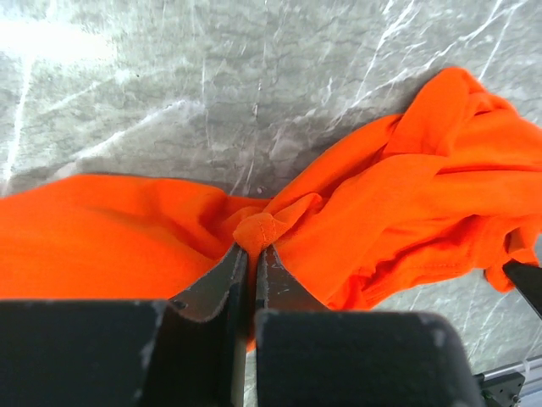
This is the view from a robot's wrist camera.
- deeper of pixel (179, 331) and pixel (34, 174): pixel (34, 174)
- pixel (446, 248) camera depth (centimeters): 28.8
- estimated 3D distance, pixel (540, 183) to pixel (34, 174) (centimeters): 38.9
- farther one between pixel (540, 183) and pixel (148, 195): pixel (540, 183)
- pixel (490, 200) depth from viewpoint (centimeters): 27.4
- d(pixel (179, 331), pixel (446, 248)) (centimeters): 29.9
- pixel (14, 24) range from camera (centimeters): 16.2
